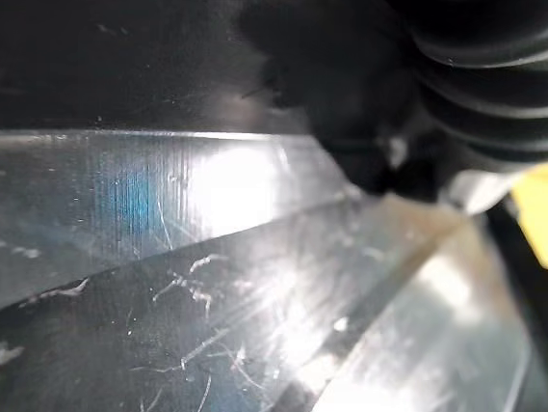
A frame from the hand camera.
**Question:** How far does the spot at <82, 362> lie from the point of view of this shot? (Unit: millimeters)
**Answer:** Around 51 millimeters

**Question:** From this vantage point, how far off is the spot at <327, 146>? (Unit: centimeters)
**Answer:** Around 9.6 centimeters

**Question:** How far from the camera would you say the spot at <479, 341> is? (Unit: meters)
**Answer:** Around 0.120 meters

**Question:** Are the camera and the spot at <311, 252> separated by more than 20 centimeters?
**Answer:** No

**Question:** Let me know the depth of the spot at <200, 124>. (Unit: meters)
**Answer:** Around 0.071 meters

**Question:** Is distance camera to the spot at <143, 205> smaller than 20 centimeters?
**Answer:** Yes

